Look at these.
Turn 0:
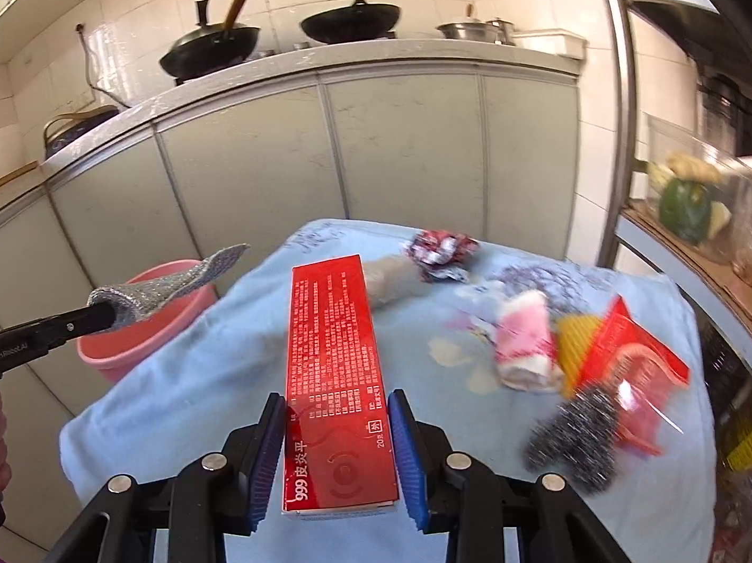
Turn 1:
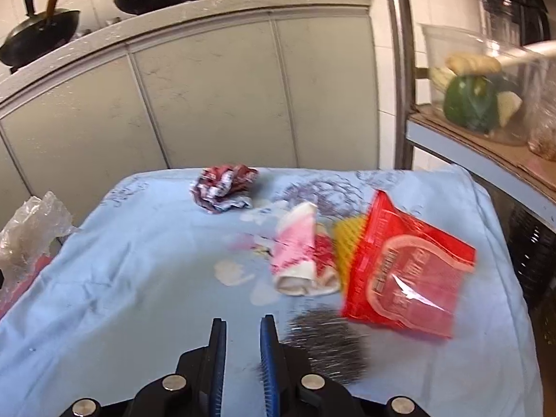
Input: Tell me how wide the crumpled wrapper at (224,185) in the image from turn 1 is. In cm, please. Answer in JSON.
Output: {"answer_cm": 6.7}
